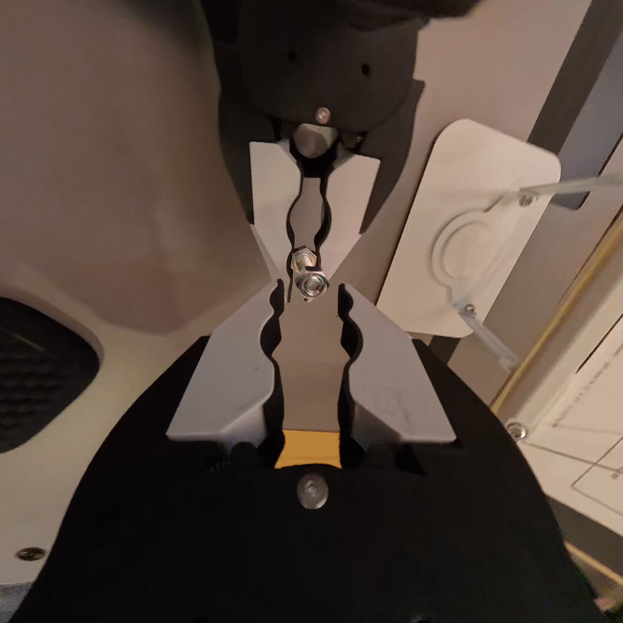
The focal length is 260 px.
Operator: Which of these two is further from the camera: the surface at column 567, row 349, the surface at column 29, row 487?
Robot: the surface at column 29, row 487
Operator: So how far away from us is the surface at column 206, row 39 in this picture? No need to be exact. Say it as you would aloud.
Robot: nineteen centimetres
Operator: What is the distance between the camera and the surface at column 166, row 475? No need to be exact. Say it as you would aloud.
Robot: six centimetres
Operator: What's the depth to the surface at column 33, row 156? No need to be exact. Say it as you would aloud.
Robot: twenty centimetres
